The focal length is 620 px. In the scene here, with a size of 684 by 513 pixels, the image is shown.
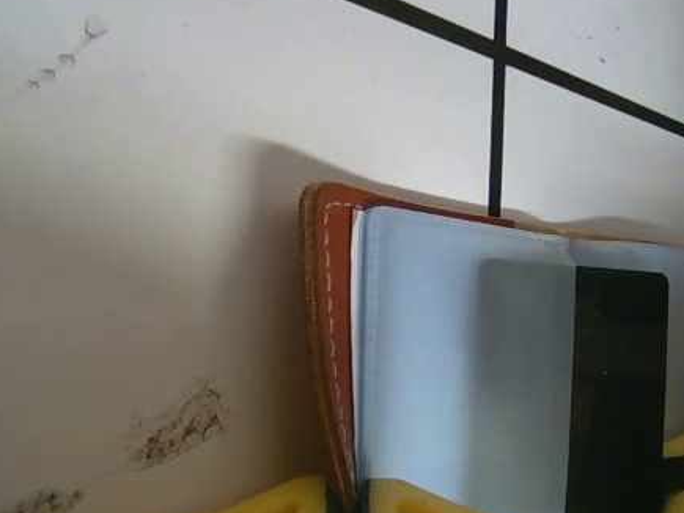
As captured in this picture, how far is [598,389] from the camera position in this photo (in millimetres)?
130

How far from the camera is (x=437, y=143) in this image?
0.384 ft

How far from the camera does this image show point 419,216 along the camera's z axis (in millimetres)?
103

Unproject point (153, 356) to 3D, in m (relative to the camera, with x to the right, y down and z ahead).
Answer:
(-0.025, 0.013, 0.083)

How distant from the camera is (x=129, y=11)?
82mm

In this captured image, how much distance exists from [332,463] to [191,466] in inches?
0.78

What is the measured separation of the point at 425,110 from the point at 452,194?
0.016m

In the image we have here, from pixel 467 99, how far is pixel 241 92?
0.050 m

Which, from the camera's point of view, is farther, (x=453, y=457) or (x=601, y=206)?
(x=601, y=206)

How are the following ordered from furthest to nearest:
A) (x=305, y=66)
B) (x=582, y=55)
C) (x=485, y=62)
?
(x=582, y=55) → (x=485, y=62) → (x=305, y=66)

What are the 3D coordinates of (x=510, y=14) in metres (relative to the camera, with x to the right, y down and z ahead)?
(0.035, -0.050, 0.131)

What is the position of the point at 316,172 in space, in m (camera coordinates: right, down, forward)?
(-0.004, -0.013, 0.100)

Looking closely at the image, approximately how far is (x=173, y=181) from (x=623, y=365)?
10.6cm

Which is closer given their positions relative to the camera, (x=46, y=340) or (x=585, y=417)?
(x=46, y=340)

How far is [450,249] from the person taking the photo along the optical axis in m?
0.107

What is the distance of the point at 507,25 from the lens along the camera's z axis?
130 millimetres

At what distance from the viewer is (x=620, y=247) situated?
0.466ft

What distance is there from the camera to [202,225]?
8.8 cm

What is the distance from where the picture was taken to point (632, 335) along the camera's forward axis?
0.140 m

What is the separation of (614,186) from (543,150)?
0.098 feet

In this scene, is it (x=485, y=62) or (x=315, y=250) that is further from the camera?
(x=485, y=62)

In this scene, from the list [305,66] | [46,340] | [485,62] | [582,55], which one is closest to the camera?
[46,340]

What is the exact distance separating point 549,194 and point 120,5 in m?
0.096
